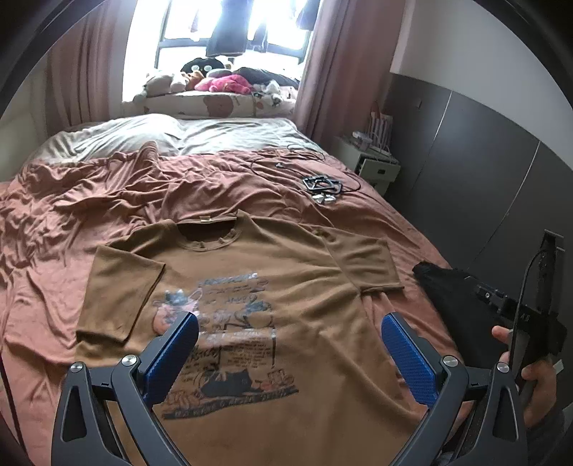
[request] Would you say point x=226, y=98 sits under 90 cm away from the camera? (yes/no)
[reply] No
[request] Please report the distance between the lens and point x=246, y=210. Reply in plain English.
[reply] About 54.3 cm.
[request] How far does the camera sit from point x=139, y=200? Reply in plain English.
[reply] Roughly 47.0 cm.
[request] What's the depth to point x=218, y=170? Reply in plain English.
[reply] Its depth is about 67.1 cm.
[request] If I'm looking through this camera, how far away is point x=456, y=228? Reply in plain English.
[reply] Maybe 109.7 cm.
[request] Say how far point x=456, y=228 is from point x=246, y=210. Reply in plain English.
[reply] 129.9 cm
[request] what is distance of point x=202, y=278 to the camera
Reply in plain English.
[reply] About 38.7 cm from the camera.
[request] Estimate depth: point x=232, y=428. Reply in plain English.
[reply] Point x=232, y=428 sits about 20.7 cm away.
